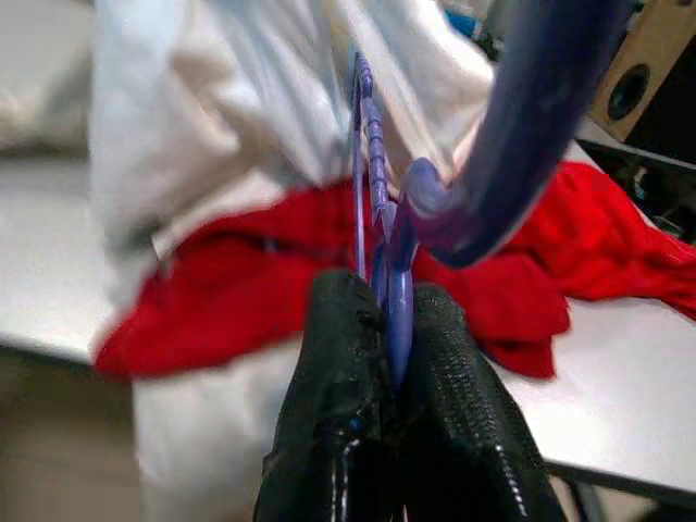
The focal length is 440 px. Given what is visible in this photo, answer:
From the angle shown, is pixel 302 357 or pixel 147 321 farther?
pixel 147 321

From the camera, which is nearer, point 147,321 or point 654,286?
point 147,321

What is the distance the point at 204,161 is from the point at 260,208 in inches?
1.67

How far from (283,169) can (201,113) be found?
0.233 feet

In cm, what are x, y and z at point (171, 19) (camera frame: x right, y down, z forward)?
(-9.1, -12.5, 22.6)

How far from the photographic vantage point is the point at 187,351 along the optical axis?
21.1cm

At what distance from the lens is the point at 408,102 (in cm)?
26.0

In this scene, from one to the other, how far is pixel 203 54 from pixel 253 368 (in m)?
0.17

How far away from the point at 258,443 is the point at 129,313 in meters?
0.10

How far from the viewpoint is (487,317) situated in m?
0.27

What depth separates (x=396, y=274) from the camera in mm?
72

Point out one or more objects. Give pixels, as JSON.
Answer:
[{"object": "hanger", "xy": [375, 186]}]

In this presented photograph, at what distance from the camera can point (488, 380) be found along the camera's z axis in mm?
62

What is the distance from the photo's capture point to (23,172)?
0.31 metres

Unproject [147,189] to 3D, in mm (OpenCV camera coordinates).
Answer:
(-117, -41, 257)

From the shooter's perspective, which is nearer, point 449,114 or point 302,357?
point 302,357

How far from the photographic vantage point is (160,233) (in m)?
0.28

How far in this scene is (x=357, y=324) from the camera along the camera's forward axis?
0.228 ft
